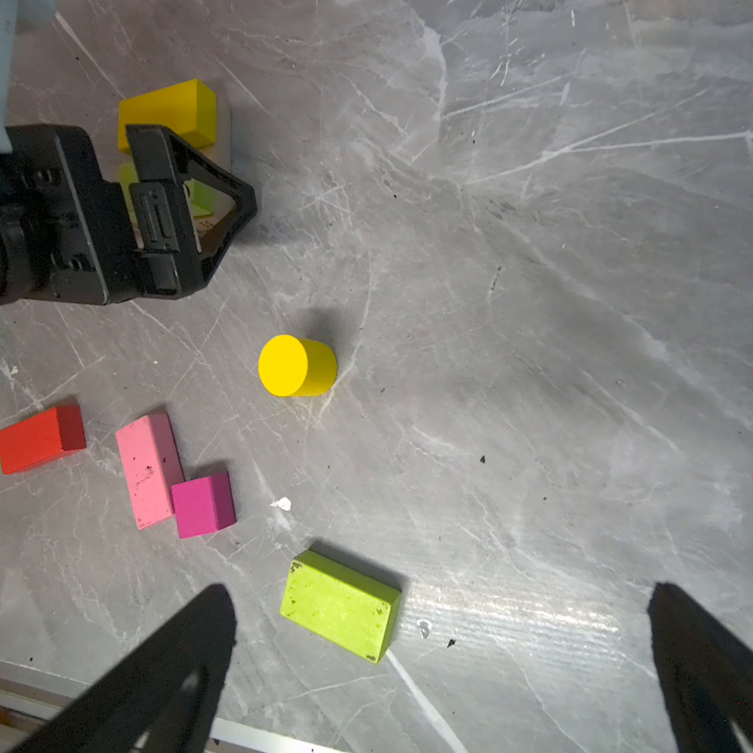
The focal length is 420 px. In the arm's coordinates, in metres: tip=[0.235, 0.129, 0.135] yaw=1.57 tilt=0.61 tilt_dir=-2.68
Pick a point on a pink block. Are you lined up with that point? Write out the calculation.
Pink block: at (146, 437)
Spot straight below the gripper: (509, 490)
Error right in the picture ≈ -0.220 m
Error up in the picture ≈ 0.021 m
Picture right, in the arm's axes = (cos(yaw), sin(yaw)) = (cos(1.57), sin(1.57)) = (0.001, 1.000)
Picture up, in the arm's axes = (-sin(yaw), cos(yaw)) = (-1.000, 0.001)
Move = error right * picture right + error up * picture up = -0.220 * (0.001, 1.000) + 0.021 * (-1.000, 0.001) = (-0.021, -0.220) m
Target = tip + move = (0.235, 0.129) + (-0.021, -0.220) = (0.214, -0.091) m
Length of the move = sqrt((-0.021)^2 + (-0.220)^2) = 0.221 m
Lined up (within 0.02 m)? 0.221 >= 0.02, so no
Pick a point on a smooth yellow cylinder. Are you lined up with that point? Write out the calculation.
Smooth yellow cylinder: at (297, 364)
Spot straight below the gripper: (509, 490)
Error right in the picture ≈ -0.103 m
Error up in the picture ≈ 0.060 m
Picture right, in the arm's axes = (cos(yaw), sin(yaw)) = (cos(1.57), sin(1.57)) = (0.001, 1.000)
Picture up, in the arm's axes = (-sin(yaw), cos(yaw)) = (-1.000, 0.001)
Move = error right * picture right + error up * picture up = -0.103 * (0.001, 1.000) + 0.060 * (-1.000, 0.001) = (-0.060, -0.103) m
Target = tip + move = (0.235, 0.129) + (-0.060, -0.103) = (0.175, 0.026) m
Length of the move = sqrt((-0.060)^2 + (-0.103)^2) = 0.119 m
Lined up (within 0.02 m)? 0.119 >= 0.02, so no
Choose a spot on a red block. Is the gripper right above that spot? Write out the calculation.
Red block: at (46, 437)
Spot straight below the gripper: (509, 490)
Error right in the picture ≈ -0.307 m
Error up in the picture ≈ 0.019 m
Picture right, in the arm's axes = (cos(yaw), sin(yaw)) = (cos(1.57), sin(1.57)) = (0.001, 1.000)
Picture up, in the arm's axes = (-sin(yaw), cos(yaw)) = (-1.000, 0.001)
Move = error right * picture right + error up * picture up = -0.307 * (0.001, 1.000) + 0.019 * (-1.000, 0.001) = (-0.019, -0.307) m
Target = tip + move = (0.235, 0.129) + (-0.019, -0.307) = (0.216, -0.178) m
Length of the move = sqrt((-0.019)^2 + (-0.307)^2) = 0.308 m
Lined up (within 0.02 m)? 0.308 >= 0.02, so no
